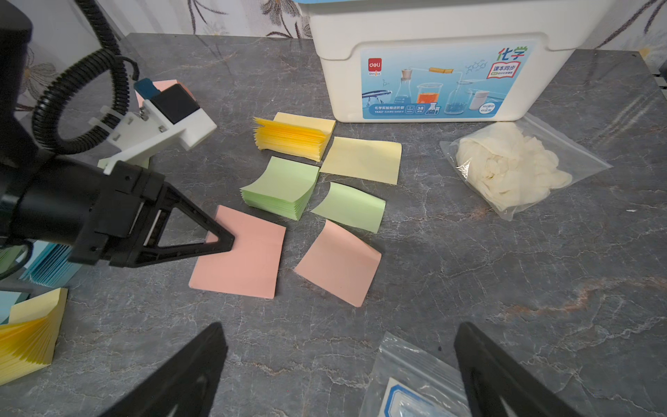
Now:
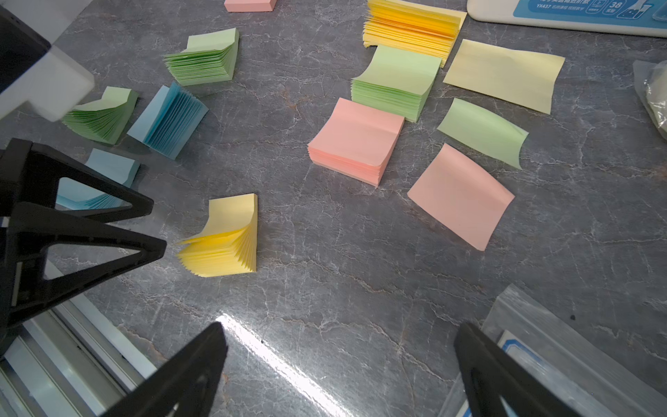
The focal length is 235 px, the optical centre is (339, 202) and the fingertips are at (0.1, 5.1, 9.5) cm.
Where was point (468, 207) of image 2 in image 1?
[348, 271]
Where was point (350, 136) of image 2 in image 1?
[251, 227]
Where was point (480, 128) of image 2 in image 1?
[352, 202]
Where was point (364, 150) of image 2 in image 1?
[264, 238]
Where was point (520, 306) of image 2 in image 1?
[398, 350]
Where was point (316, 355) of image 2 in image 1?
out of view
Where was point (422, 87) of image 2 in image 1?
[301, 190]
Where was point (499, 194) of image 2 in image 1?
[372, 254]
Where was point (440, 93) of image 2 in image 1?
[321, 179]
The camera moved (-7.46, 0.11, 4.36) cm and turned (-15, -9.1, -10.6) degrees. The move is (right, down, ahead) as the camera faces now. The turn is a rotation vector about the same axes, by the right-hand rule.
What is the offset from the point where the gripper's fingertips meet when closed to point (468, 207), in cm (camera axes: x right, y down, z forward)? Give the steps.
Same point in image 1: (348, 271)
Lens distortion: small
With the camera's turn undone = (348, 271) rotated by (15, 9.1, 10.6) degrees = (378, 212)
Shift in x = 378 − 468 = -90 px
Pixels from centre = 378 − 339 = 39 px
Depth = (focal length × move right − pixels from centre × move ahead) / shift = (235 × (-7.46) − 39 × 4.36) / (-90) = (-1753.1 − 170.04) / (-90) = -1923.14 / (-90) = 21.4 cm
Right of the camera = (x − centre x) × depth / focal length = (468 − 339) × 21.4 / 235 = 11.7 cm
Down from the camera = (y − centre y) × depth / focal length = (207 − 202) × 21.4 / 235 = 0.5 cm
From the fingertips = (right, down, depth) − fingertips = (11.7, 0.5, 21.4) − (0.1, 5.1, 9.5) = (11.6, -4.6, 11.9) cm
Is that point where the fingertips would close? no
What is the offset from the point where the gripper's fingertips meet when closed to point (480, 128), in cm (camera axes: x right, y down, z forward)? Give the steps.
Same point in image 1: (352, 202)
Lens distortion: small
With the camera's turn undone = (352, 202) rotated by (15, 9.1, 10.6) degrees = (397, 145)
Shift in x = 397 − 480 = -83 px
Pixels from centre = 397 − 339 = 58 px
Depth = (focal length × move right − pixels from centre × move ahead) / shift = (235 × (-7.46) − 58 × 4.36) / (-83) = (-1753.1 − 252.88) / (-83) = -2005.98 / (-83) = 24.2 cm
Right of the camera ≈ 14.6 cm
Down from the camera ≈ -7.1 cm
From the fingertips = (right, down, depth) − fingertips = (14.6, -7.1, 24.2) − (0.1, 5.1, 9.5) = (14.5, -12.2, 14.7) cm
Is that point where the fingertips would close? no
